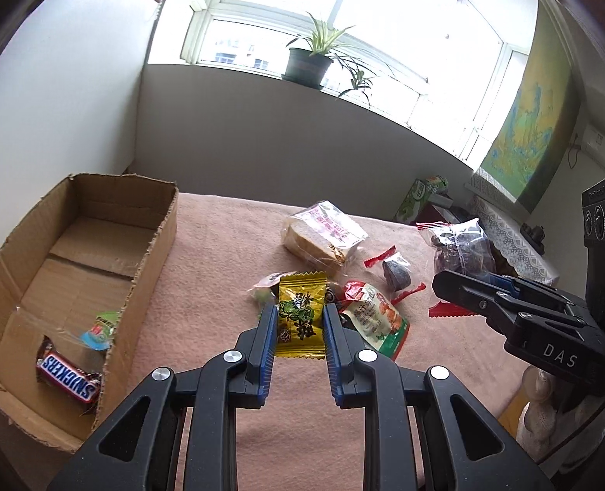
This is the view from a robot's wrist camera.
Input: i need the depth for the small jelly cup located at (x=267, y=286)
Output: 22.9 cm.
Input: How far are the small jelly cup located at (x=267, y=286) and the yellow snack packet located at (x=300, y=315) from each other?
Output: 12.5 cm.
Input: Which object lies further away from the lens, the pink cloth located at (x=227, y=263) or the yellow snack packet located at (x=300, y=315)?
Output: The pink cloth.
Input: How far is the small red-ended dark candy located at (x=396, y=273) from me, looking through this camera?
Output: 29.3 cm.
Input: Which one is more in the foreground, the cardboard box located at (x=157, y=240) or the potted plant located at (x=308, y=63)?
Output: The cardboard box.
